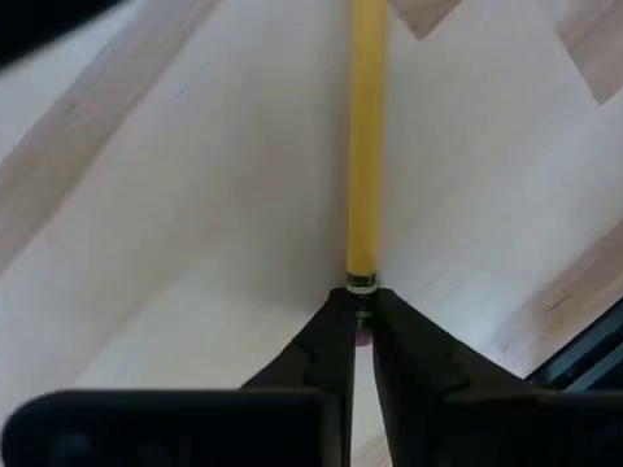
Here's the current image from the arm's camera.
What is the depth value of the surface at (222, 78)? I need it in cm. Around 9 cm
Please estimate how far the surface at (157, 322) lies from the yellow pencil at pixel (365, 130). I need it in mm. Around 70 mm
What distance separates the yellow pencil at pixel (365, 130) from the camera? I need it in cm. Around 9 cm
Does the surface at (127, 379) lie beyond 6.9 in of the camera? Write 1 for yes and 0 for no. 0
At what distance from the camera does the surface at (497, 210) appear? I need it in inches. Around 4 in
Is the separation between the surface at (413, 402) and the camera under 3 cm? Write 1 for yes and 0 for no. 0
